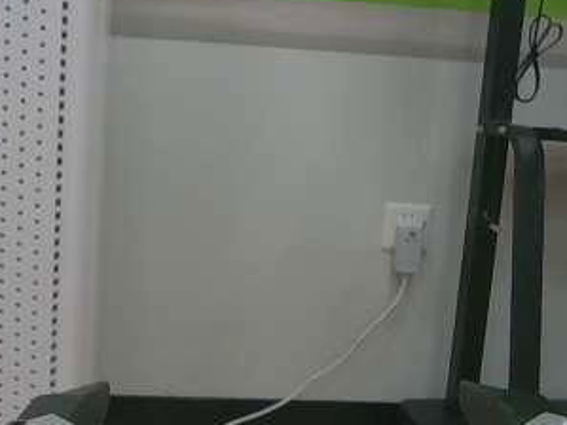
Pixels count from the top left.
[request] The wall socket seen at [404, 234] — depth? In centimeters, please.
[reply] About 131.8 cm from the camera.
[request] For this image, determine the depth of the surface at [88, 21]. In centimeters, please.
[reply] Around 73.4 cm.
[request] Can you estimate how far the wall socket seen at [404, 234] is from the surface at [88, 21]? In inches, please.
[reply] The distance is about 29.4 in.
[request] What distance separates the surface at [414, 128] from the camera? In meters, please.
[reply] 1.320 m, roughly.
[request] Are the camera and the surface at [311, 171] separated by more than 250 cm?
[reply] no
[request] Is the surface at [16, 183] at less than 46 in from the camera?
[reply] yes
